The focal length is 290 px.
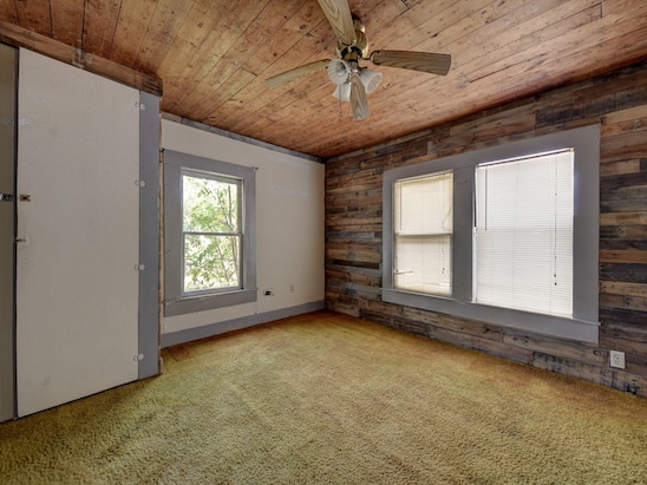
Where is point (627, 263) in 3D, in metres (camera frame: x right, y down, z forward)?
(2.30, 0.16, 2.27)

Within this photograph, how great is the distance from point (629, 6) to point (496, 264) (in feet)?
6.55

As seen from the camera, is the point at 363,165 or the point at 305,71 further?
the point at 363,165

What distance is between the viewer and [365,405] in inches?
80.1

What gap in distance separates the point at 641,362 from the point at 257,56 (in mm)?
3632

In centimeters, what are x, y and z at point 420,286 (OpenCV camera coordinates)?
(118, 54, 354)

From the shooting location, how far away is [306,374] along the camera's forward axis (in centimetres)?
246

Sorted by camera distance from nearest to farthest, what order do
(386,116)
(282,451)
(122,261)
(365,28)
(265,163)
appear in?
(282,451)
(365,28)
(122,261)
(386,116)
(265,163)

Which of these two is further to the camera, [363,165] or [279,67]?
[363,165]

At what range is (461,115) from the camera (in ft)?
10.1

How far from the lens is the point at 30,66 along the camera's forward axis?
1.81m

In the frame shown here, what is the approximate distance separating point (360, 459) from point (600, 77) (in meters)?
3.29

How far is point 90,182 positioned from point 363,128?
8.99 feet

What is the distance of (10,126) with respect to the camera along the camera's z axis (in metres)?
1.76

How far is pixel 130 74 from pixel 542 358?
4.26 m

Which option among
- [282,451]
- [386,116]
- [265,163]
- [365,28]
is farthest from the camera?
[265,163]

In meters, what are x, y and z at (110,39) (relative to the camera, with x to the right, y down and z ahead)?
(-1.47, -1.39, 1.93)

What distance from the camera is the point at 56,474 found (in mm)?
1363

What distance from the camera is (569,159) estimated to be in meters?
2.54

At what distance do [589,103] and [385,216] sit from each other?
2100 mm

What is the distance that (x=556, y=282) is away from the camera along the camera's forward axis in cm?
259

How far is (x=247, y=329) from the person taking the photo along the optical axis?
359 cm

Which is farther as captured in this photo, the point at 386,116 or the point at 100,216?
the point at 386,116
